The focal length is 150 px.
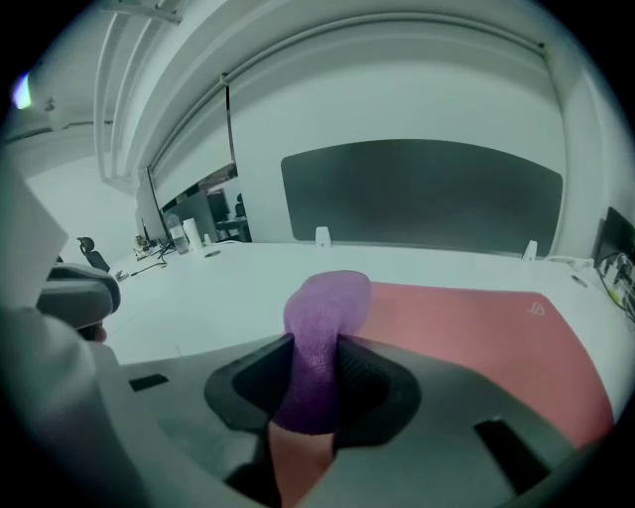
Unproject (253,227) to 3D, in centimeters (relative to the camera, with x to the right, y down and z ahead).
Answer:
(-38.2, -18.7, 84.6)

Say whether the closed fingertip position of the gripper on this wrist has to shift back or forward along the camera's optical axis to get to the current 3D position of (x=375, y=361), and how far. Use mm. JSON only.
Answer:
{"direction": "back", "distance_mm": 43}

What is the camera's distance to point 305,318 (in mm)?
105

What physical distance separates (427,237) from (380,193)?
0.149m

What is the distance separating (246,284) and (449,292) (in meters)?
0.355

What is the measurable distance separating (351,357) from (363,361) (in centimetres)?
1.1

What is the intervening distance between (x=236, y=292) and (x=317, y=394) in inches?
9.30

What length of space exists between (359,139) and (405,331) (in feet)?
2.055

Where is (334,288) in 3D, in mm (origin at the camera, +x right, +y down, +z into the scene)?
(14, 24, 119)

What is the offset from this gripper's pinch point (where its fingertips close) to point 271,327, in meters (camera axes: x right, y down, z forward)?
(-0.052, 0.035, 0.070)

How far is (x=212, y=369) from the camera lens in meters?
0.046

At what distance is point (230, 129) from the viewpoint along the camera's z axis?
0.621m

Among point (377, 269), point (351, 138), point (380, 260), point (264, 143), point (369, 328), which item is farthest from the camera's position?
point (264, 143)

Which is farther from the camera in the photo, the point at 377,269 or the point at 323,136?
the point at 323,136

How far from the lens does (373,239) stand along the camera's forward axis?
0.354 meters

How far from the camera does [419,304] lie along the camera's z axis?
174 millimetres

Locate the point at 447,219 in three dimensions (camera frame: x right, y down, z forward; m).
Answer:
(0.290, -0.087, 0.266)

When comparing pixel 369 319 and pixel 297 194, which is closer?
pixel 369 319

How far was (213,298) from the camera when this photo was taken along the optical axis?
0.246m

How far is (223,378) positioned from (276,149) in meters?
0.800

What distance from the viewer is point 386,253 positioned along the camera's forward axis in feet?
1.093

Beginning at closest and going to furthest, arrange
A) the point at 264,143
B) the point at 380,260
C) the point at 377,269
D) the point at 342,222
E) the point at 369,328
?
the point at 369,328 < the point at 377,269 < the point at 380,260 < the point at 342,222 < the point at 264,143

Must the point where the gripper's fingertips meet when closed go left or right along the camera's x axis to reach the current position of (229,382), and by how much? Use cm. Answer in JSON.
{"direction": "left", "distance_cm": 2.6}

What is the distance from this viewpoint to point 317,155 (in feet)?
1.015

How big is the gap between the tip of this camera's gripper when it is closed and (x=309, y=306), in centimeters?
1.8

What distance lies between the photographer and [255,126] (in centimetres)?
57.3
